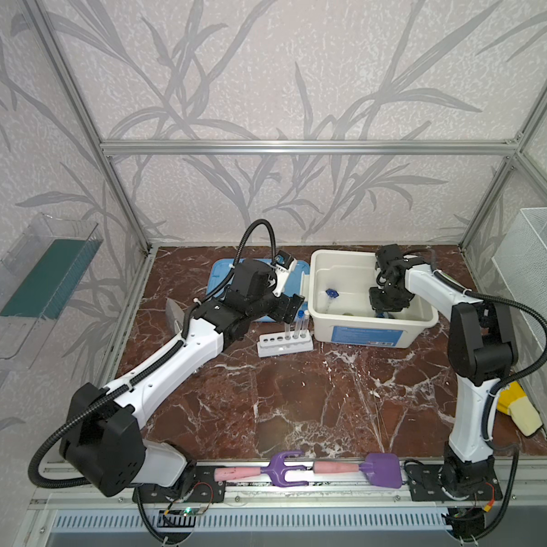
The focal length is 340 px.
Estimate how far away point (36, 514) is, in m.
0.730
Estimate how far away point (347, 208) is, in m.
1.181
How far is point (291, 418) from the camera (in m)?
0.852
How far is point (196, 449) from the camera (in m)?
0.810
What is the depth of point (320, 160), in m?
1.038
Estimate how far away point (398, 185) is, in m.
1.110
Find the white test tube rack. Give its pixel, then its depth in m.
(270, 345), 0.954 m
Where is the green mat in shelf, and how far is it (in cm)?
(54, 277), 66.2 cm
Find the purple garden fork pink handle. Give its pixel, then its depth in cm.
(276, 469), 76.3 cm
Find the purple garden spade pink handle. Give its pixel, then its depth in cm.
(382, 470), 77.5 cm
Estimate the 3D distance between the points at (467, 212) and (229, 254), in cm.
86.9
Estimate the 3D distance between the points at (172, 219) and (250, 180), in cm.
33.1
